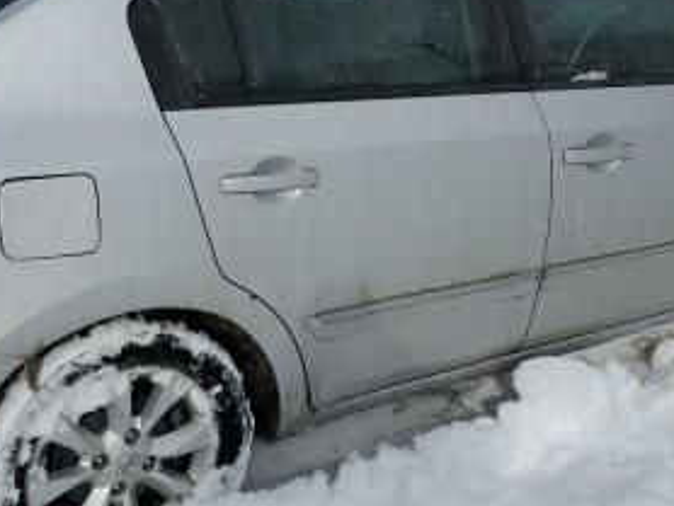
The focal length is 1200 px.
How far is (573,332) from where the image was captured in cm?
339

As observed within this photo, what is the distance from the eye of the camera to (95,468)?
105 inches

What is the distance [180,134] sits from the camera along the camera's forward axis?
2.59 metres

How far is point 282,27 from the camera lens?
2800 millimetres

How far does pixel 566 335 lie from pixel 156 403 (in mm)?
1242

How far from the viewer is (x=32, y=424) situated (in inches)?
100

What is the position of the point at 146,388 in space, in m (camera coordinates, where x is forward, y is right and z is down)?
(2.71, -0.43, 0.30)

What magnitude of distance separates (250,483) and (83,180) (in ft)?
3.56

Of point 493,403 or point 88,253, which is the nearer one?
point 88,253

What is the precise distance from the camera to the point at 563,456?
3197mm

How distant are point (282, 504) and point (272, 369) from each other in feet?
1.08

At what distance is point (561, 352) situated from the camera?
345 centimetres

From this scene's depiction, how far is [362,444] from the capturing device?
3.38m

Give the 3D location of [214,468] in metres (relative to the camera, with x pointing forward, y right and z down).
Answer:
(2.84, -0.29, 0.50)

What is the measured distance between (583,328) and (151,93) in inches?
57.6

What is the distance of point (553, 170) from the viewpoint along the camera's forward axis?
311cm

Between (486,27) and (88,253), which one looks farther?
(486,27)

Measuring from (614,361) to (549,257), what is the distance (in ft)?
2.35

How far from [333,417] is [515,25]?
1115 mm

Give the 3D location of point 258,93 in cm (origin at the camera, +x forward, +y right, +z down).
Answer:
(271, -18, -36)
